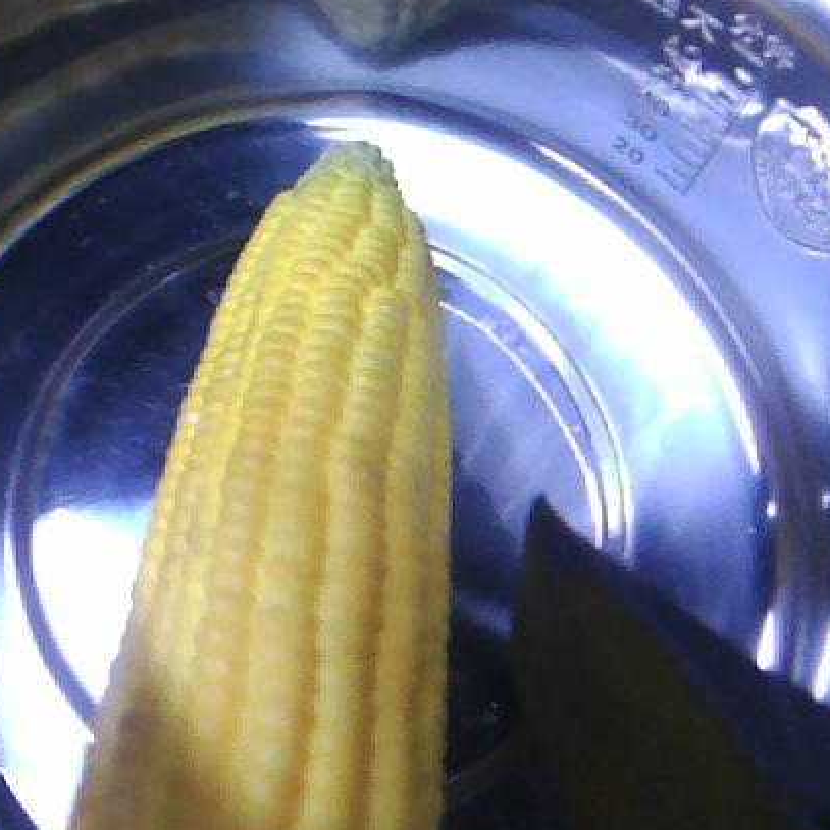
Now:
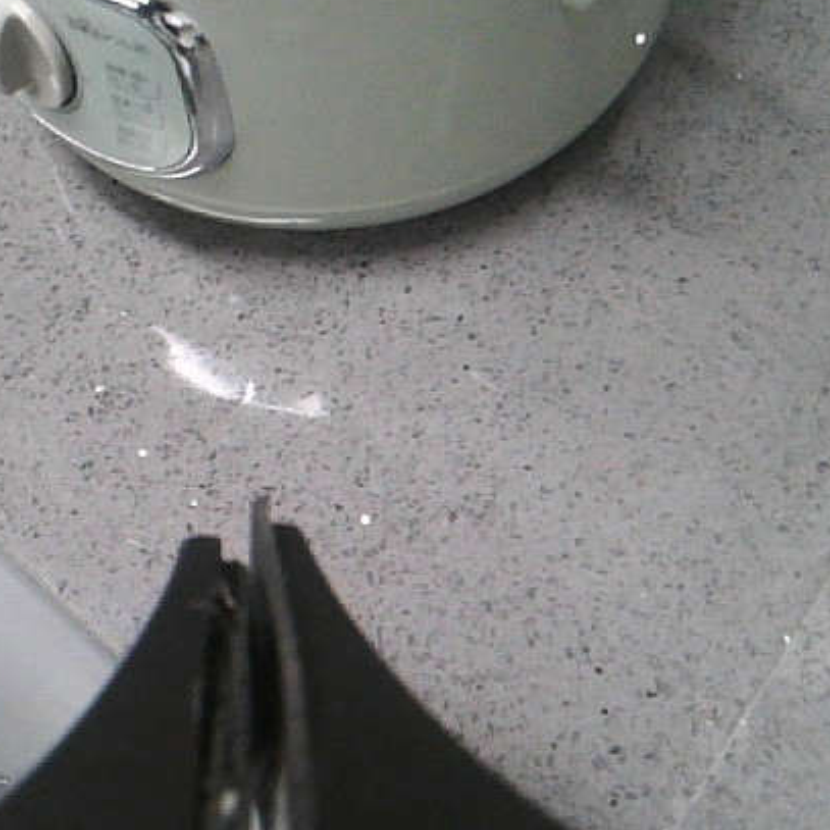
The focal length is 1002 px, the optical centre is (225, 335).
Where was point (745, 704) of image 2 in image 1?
out of view
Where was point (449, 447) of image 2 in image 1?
out of view
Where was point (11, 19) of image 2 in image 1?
out of view
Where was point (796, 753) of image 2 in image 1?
out of view
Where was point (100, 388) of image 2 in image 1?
out of view
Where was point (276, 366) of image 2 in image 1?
out of view
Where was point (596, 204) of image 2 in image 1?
out of view
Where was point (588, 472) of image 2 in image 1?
out of view
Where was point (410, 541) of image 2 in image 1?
out of view
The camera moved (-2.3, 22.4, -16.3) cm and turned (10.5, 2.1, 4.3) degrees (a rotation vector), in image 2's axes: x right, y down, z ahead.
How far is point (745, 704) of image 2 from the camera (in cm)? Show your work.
Match in image 1: out of view, so can't triangulate
Depth by eye ≈ 26.9 cm
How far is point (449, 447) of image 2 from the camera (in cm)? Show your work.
Match in image 1: out of view, so can't triangulate
Depth by eye ≈ 31.2 cm
